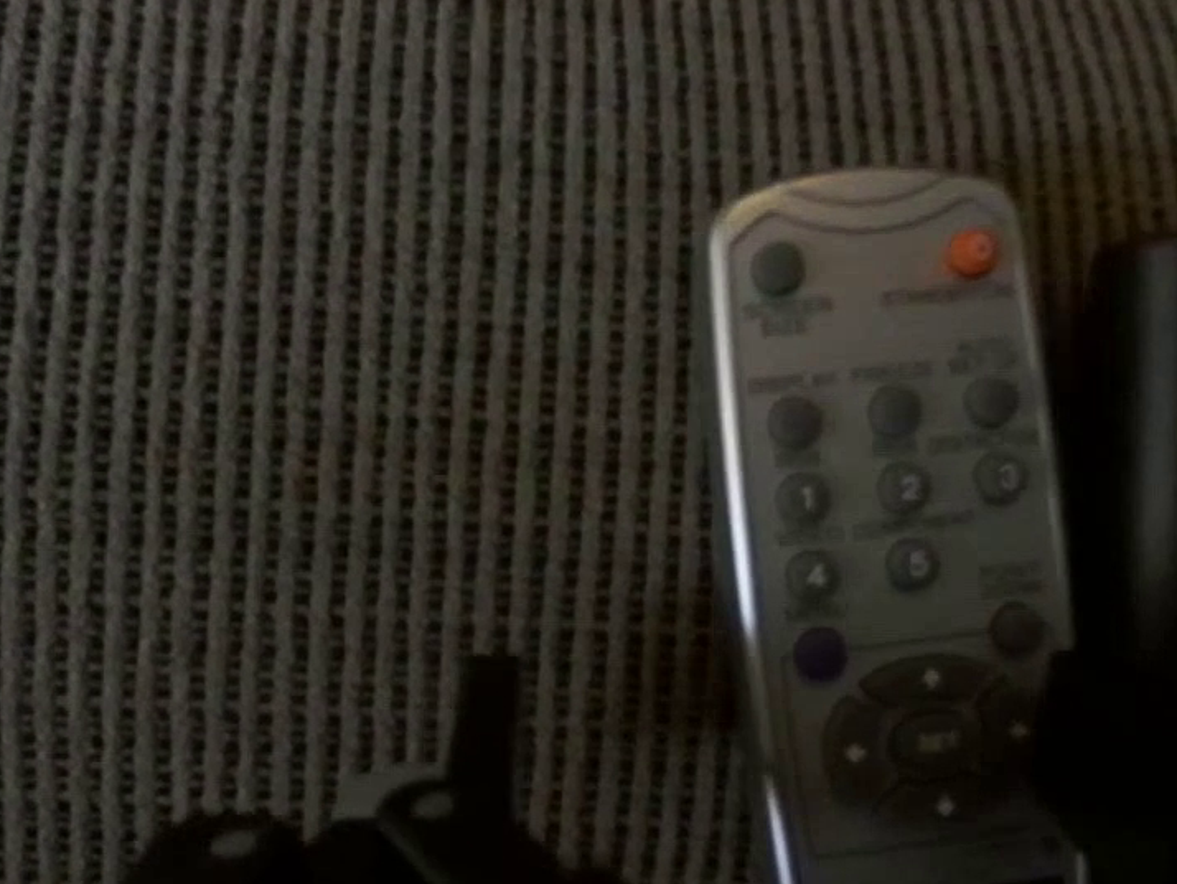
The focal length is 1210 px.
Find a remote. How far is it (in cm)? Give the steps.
Pixel: (874, 380)
Edges: (718, 596), (1062, 556)
Apparent size = √((1062 − 718)² + (596 − 556)²) = 346 px
Real size ≈ 5.0 cm
Depth = focal length × real size ÷ apparent size = 1210 × 5.0 ÷ 346 = 17.5 cm
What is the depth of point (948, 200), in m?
0.175
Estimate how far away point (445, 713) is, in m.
0.186
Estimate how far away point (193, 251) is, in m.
0.180
